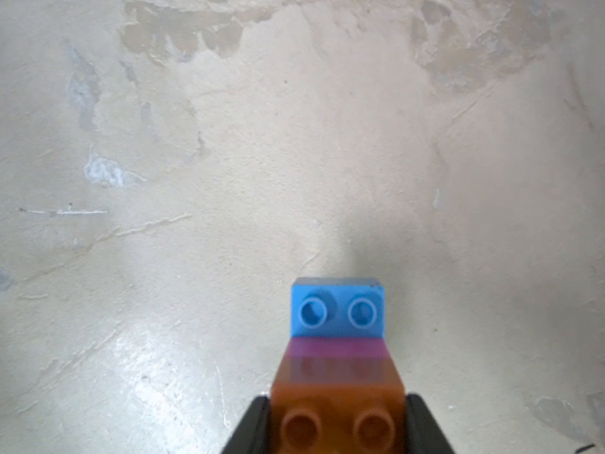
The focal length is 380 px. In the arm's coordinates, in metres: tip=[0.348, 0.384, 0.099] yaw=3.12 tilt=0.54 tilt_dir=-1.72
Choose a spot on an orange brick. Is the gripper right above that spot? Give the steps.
Orange brick: pixel (338, 387)
Going straight down, the gripper lands at: (340, 423)
Gap right in the picture ≈ -0.001 m
Gap up in the picture ≈ 0.012 m
Picture right, in the arm's axes = (cos(yaw), sin(yaw)) = (cos(3.12), sin(3.12)) = (-1.000, 0.022)
Picture up, in the arm's axes = (-sin(yaw), cos(yaw)) = (-0.022, -1.000)
Move = gap right × picture right + gap up × picture up = -0.001 × (-1.000, 0.022) + 0.012 × (-0.022, -1.000) = (0.001, -0.012) m
New position = tip + move = (0.348, 0.384) + (0.001, -0.012) = (0.349, 0.372) m
Length of the move = √(0.001² + (-0.012)²) = 0.012 m
Lined up (within 0.02 m)? 0.012 < 0.02, so yes
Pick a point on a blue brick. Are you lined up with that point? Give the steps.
Blue brick: pixel (338, 307)
Going straight down, the gripper lands at: (340, 423)
Gap right in the picture ≈ 0.002 m
Gap up in the picture ≈ 0.022 m
Picture right, in the arm's axes = (cos(yaw), sin(yaw)) = (cos(3.12), sin(3.12)) = (-1.000, 0.022)
Picture up, in the arm's axes = (-sin(yaw), cos(yaw)) = (-0.022, -1.000)
Move = gap right × picture right + gap up × picture up = 0.002 × (-1.000, 0.022) + 0.022 × (-0.022, -1.000) = (-0.002, -0.022) m
New position = tip + move = (0.348, 0.384) + (-0.002, -0.022) = (0.346, 0.362) m
Length of the move = √((-0.002)² + (-0.022)²) = 0.022 m
Lined up (within 0.02 m)? 0.022 ≥ 0.02, so no
